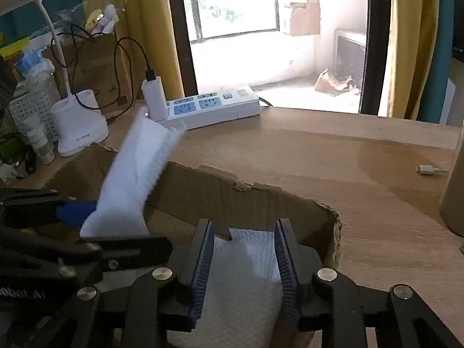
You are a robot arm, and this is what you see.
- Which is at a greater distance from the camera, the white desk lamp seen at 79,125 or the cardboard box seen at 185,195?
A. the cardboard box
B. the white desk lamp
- B. the white desk lamp
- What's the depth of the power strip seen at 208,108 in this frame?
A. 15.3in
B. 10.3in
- A. 15.3in
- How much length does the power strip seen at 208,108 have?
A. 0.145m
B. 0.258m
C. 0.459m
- A. 0.145m
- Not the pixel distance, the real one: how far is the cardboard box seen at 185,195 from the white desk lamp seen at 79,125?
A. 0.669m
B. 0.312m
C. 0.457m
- B. 0.312m
